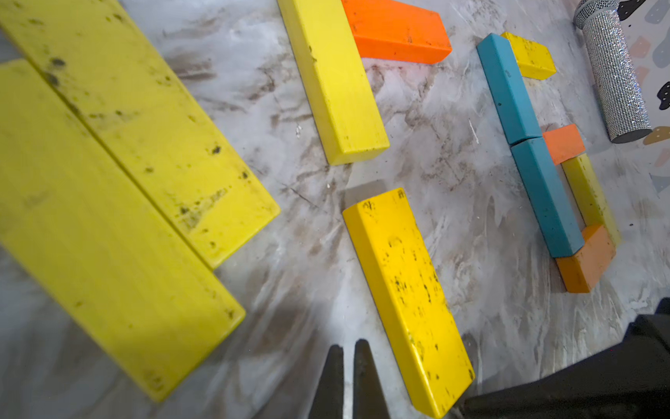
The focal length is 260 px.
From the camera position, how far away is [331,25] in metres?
0.127

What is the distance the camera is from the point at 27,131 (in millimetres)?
70

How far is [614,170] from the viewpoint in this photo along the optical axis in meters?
0.348

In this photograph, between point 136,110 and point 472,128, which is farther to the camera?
point 472,128

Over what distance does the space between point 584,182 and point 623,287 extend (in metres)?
0.119

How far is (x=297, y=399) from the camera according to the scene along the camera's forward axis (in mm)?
95

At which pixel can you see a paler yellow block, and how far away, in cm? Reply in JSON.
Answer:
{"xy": [330, 64], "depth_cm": 12.0}

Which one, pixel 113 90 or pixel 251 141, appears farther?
pixel 251 141

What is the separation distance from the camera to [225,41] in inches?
4.48

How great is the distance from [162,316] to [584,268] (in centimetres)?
27.3

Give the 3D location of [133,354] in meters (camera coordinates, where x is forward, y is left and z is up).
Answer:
(0.067, 0.051, -0.034)

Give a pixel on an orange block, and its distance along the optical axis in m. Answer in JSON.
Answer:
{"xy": [395, 27], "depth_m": 0.154}

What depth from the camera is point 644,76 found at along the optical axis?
468 millimetres

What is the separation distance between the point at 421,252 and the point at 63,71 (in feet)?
0.450

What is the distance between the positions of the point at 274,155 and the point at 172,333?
0.069m

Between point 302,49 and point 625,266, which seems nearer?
point 302,49

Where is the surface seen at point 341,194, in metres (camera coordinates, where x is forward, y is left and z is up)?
(0.124, -0.003, 0.006)

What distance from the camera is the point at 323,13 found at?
126 mm

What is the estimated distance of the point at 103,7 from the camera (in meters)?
0.085
